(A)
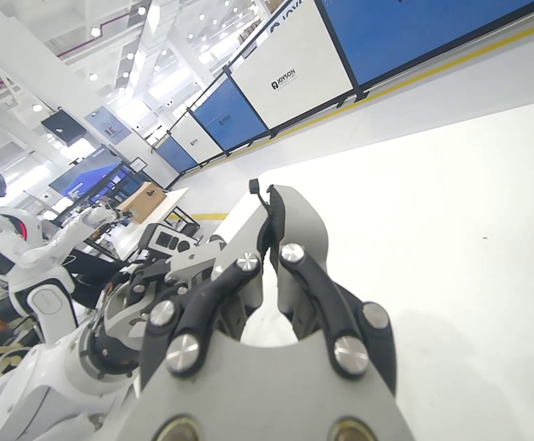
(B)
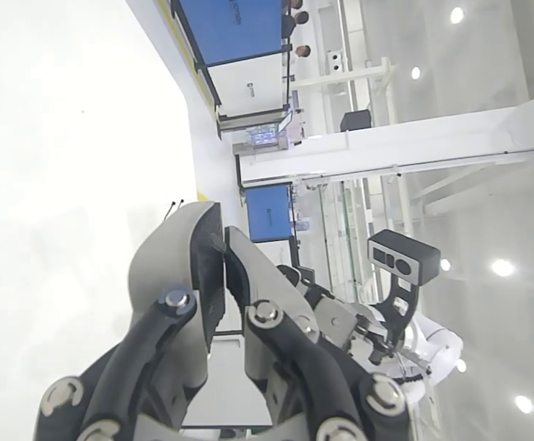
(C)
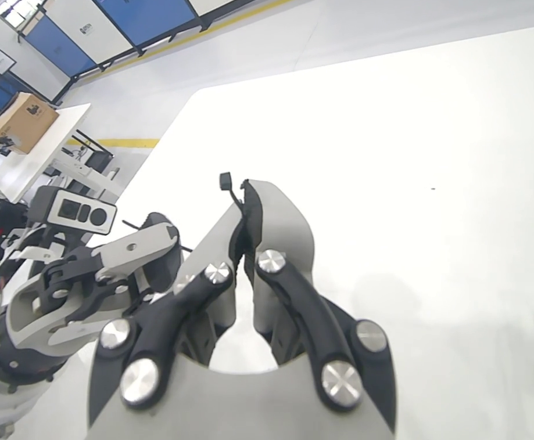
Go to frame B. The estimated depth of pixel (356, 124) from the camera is 3.59 m.
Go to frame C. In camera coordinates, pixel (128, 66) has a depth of 3.32 m.
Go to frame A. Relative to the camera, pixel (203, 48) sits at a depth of 4.68 m.
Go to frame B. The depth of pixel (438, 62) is 3.89 m.
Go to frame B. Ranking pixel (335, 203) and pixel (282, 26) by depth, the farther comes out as pixel (335, 203).
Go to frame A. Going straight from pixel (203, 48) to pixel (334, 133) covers 4.52 m.
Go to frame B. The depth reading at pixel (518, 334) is 3.29 m.
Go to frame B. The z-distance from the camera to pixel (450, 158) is 2.97 m.
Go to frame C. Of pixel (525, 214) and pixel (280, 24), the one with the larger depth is pixel (280, 24).
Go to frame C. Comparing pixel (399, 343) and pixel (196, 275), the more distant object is pixel (399, 343).
